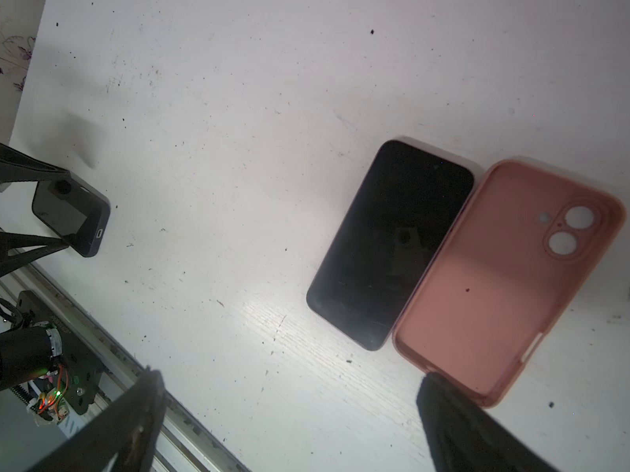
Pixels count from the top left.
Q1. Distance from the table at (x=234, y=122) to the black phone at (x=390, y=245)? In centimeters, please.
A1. 19.1 centimeters.

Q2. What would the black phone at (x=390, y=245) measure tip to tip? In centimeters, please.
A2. 14.7 centimeters.

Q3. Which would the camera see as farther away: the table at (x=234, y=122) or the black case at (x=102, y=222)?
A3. The black case.

